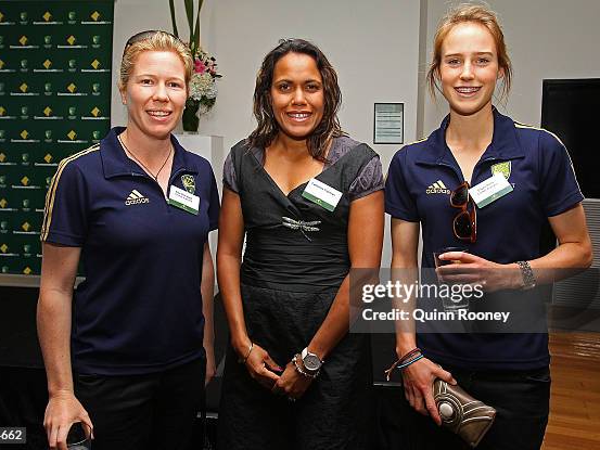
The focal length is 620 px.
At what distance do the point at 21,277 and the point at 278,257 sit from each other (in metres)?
4.61

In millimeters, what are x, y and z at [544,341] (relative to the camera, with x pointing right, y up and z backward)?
(604, -287, -1541)

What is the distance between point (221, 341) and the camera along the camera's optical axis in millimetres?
2977

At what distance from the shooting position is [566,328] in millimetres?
3711

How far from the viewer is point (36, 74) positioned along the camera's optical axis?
213 inches

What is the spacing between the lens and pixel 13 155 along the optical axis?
552 cm

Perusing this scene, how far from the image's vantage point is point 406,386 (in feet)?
5.24

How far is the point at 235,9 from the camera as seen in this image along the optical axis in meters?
5.02

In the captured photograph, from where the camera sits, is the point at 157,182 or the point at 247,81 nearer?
the point at 157,182

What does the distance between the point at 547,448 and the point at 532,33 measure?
3.61 m

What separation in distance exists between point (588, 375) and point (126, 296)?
134 inches

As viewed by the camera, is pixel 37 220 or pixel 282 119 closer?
pixel 282 119

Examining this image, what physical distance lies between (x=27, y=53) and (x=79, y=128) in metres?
0.82

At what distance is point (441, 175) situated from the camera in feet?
5.07

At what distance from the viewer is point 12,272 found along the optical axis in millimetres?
5578

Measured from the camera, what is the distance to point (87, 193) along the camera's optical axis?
4.86 feet

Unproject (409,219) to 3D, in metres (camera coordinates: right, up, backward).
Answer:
(0.28, 0.01, -1.61)

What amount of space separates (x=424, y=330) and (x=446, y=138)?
19.6 inches

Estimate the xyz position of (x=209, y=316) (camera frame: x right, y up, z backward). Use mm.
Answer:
(-266, -269, -1823)

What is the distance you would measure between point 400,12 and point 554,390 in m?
2.94

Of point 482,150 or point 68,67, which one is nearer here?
point 482,150
